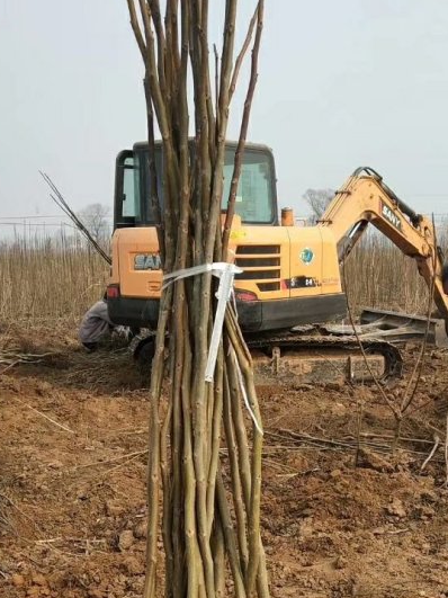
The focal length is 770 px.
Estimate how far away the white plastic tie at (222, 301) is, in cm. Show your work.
Edge pixels: (234, 264), (204, 380)
Real size ≈ 25.1 cm
Apparent size = √((234 − 204)² + (380 − 264)²) = 120 px
Distance from the camera = focal length × real size ÷ apparent size = 770 × 25.1 ÷ 120 = 161.1 cm
